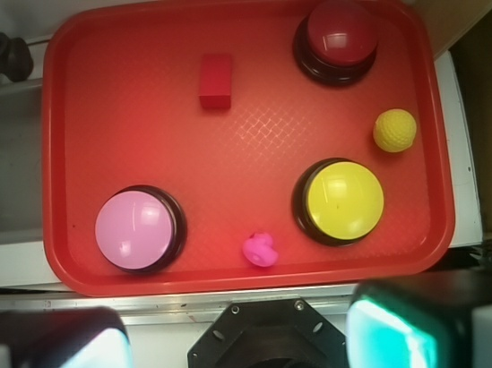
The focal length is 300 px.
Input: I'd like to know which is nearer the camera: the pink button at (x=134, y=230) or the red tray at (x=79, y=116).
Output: the pink button
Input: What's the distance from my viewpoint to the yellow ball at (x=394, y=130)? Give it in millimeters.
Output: 264 mm
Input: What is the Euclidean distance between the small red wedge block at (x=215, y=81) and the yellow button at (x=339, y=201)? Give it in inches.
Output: 6.4 in
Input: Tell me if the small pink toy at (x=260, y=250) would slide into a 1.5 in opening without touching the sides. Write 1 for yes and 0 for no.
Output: 1
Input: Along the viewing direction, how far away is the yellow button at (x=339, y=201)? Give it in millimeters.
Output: 260 mm
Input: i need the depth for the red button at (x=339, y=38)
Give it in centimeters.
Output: 26.4 cm
